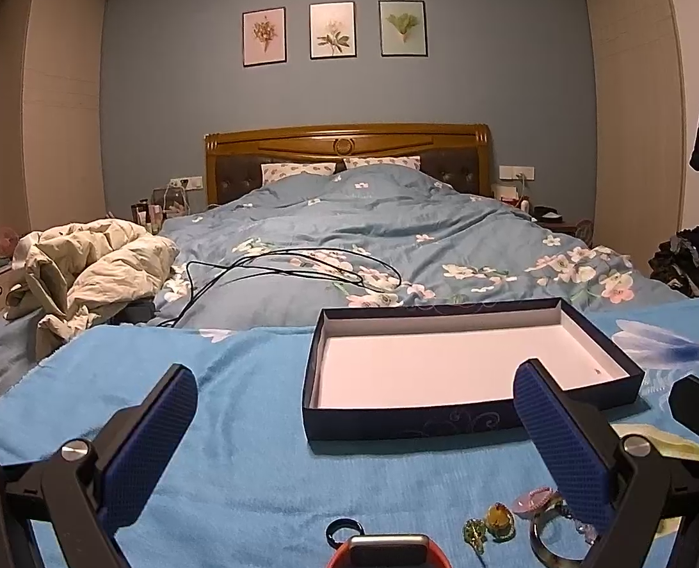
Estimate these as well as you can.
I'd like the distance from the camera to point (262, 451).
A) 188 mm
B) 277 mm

B)

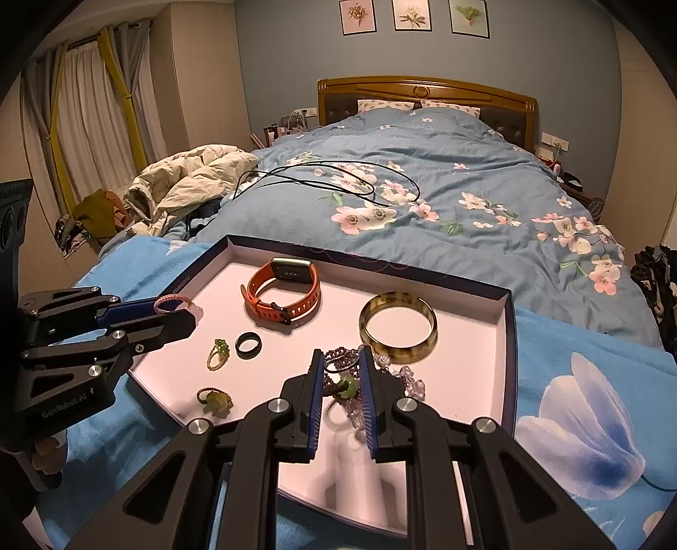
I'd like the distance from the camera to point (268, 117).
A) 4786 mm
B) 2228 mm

B)

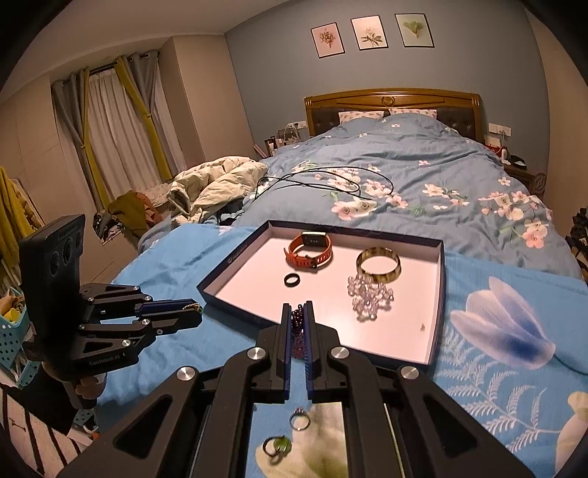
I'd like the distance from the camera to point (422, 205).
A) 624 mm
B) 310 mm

A)

